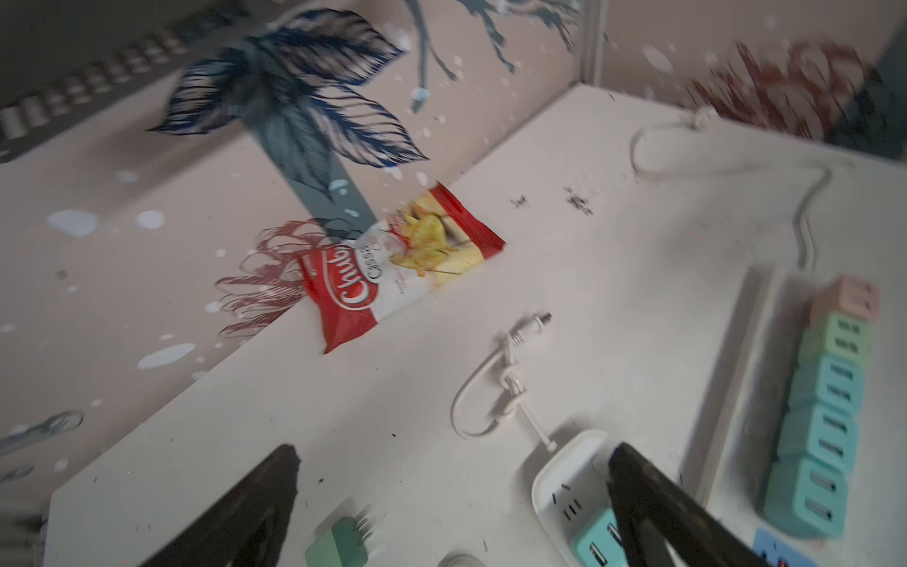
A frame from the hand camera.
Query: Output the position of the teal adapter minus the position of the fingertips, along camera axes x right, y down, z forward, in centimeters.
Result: (10.3, 12.3, 13.0)
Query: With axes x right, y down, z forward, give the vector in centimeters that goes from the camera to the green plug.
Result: (-10.7, 23.6, 30.4)
